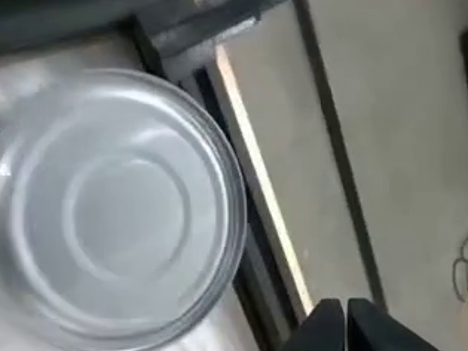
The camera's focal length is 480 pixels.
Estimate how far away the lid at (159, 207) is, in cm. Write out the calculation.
Actual size: about 7.5 cm
Endpoints: (6, 222), (244, 200)
Size in the image = sqrt((244 - 6)^2 + (222 - 200)^2) = 239 px
Distance from the camera = focal length * actual size / size in the image = 480 * 7.5 / 239 = 15.1 cm
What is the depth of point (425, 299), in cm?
199.8
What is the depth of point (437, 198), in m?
2.036
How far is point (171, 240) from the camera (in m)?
0.158
